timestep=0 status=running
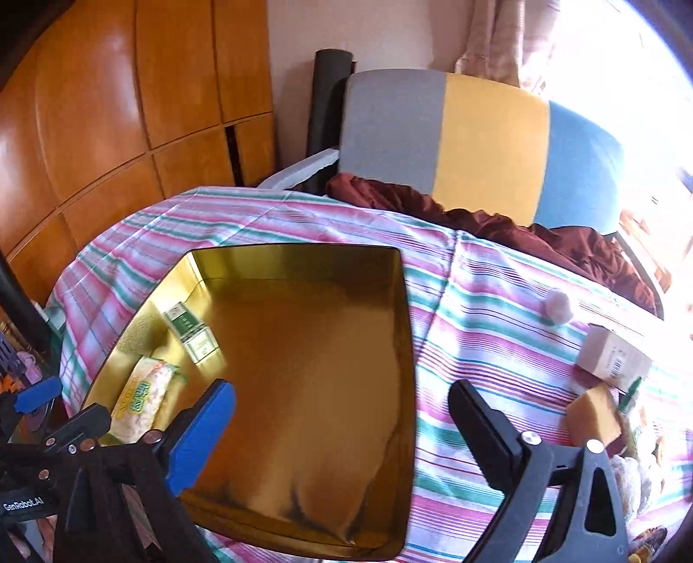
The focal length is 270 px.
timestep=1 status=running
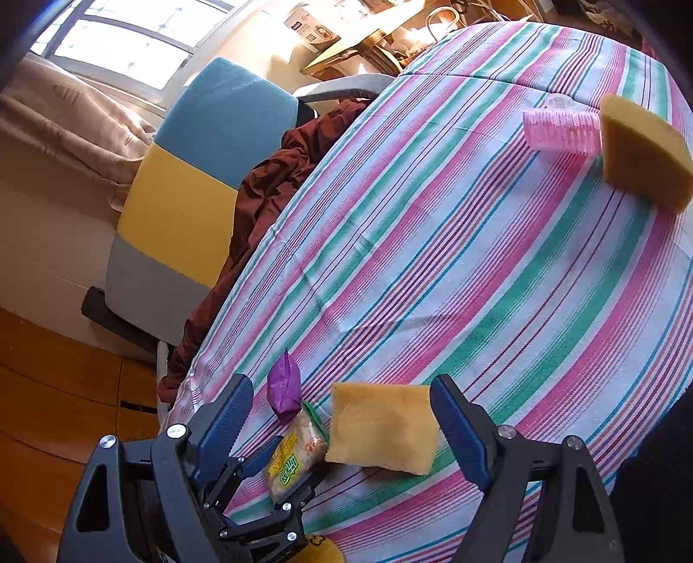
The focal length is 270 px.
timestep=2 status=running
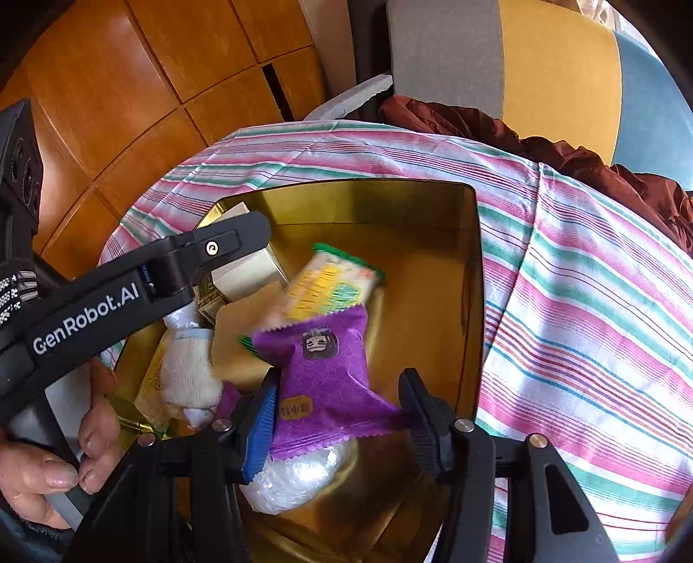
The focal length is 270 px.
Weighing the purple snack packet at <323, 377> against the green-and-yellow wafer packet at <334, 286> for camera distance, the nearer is the purple snack packet.
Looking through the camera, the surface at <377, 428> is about 0.09 meters away.
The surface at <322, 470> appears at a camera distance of 0.12 meters.
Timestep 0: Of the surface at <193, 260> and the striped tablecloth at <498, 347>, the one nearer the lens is the striped tablecloth at <498, 347>.
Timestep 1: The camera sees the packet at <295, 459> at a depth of 0.19 meters.
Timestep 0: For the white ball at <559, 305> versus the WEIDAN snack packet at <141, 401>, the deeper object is the white ball.
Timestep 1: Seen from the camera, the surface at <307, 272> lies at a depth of 0.30 meters.
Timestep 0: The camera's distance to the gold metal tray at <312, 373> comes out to 0.23 meters.
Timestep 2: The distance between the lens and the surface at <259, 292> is 0.19 meters.
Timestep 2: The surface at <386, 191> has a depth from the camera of 0.21 meters.
